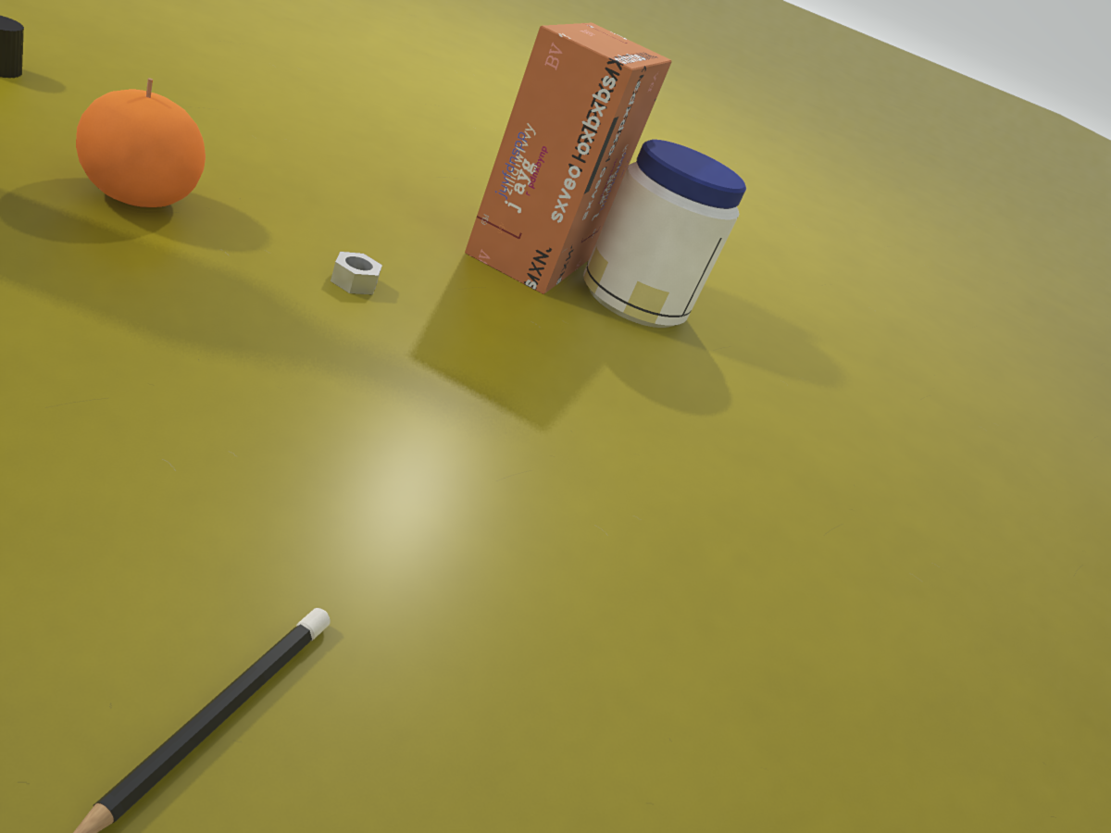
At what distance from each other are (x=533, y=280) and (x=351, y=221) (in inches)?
5.13

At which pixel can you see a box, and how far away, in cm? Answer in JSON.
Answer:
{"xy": [565, 152], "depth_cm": 57.2}

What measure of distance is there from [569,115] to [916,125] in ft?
6.531

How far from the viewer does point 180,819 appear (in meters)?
0.248

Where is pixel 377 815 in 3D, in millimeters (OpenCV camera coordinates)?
(-54, 122, 270)

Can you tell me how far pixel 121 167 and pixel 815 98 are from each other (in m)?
1.795

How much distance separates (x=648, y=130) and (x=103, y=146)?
78.7cm

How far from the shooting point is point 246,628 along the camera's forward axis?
1.009 ft

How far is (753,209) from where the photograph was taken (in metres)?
1.007

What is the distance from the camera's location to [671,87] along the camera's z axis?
4.758ft

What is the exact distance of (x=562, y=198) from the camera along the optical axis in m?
0.585

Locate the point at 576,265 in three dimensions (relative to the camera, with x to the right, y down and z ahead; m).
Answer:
(0.016, -0.114, 0.666)

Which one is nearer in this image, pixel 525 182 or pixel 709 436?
pixel 709 436

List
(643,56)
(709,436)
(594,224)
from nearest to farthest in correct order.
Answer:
(709,436) → (643,56) → (594,224)

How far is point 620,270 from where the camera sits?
61.7 centimetres

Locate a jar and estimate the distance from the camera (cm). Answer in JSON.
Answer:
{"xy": [663, 234], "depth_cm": 59.5}

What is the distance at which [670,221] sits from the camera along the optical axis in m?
0.589

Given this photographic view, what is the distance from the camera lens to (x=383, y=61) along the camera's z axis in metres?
0.958
